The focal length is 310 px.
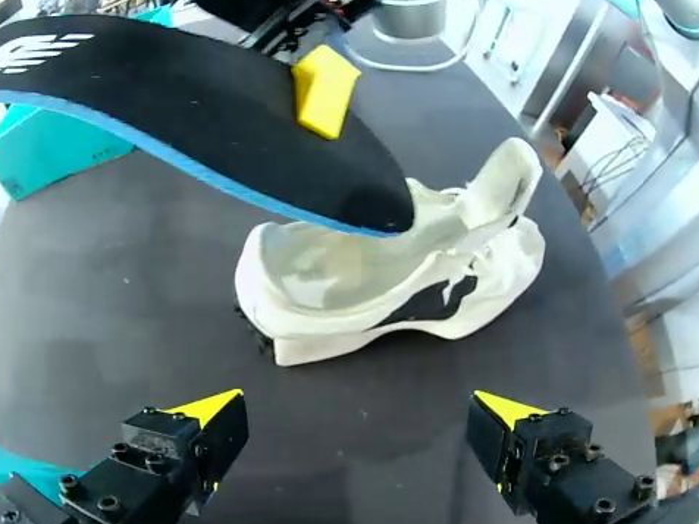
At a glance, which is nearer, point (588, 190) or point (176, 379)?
point (176, 379)

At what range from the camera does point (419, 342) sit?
26.7 centimetres

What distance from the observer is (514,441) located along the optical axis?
0.07 meters

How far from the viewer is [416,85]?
483 mm

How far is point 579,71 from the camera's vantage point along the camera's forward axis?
1237mm

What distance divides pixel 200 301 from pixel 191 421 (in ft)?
0.73

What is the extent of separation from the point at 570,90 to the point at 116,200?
2262 mm

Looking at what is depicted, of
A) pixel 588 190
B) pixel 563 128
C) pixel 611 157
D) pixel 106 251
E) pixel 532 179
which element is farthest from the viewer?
pixel 563 128

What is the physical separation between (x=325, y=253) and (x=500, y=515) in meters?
0.29

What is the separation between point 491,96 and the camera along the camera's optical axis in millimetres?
509

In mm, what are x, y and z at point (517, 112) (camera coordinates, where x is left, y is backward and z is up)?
(-1169, -1779, 1076)

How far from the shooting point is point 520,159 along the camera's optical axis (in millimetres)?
154

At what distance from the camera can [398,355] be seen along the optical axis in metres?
0.26

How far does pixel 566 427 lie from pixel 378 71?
592 millimetres

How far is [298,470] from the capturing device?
205 mm

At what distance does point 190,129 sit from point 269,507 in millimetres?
260

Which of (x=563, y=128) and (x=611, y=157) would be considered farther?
(x=563, y=128)

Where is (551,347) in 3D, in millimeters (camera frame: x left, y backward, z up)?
(-217, -274, -89)

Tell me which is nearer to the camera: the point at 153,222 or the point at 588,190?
the point at 153,222

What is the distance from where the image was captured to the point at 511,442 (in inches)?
2.61

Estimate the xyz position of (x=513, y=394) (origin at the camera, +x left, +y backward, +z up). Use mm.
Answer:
(-157, -249, -125)

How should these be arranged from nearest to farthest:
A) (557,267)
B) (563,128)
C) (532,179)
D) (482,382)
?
(532,179)
(482,382)
(557,267)
(563,128)

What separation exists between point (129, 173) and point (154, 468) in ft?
1.37
